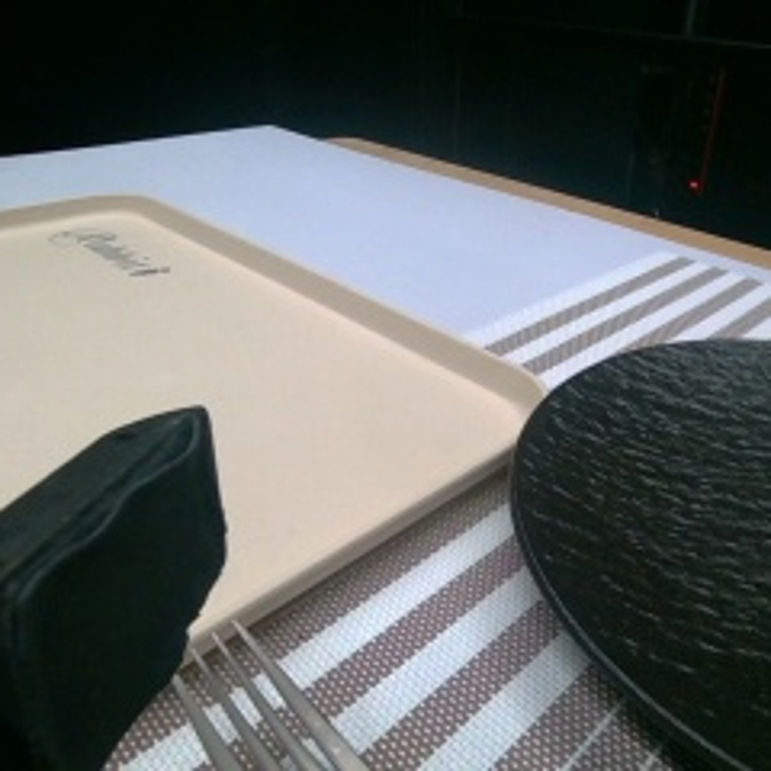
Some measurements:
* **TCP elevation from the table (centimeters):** 8
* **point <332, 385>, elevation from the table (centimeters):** 0
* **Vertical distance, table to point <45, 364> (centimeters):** 0
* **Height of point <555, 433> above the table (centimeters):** 2
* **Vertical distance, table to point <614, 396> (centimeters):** 2
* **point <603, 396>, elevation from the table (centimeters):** 2
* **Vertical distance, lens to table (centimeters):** 14
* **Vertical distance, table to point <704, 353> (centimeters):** 2
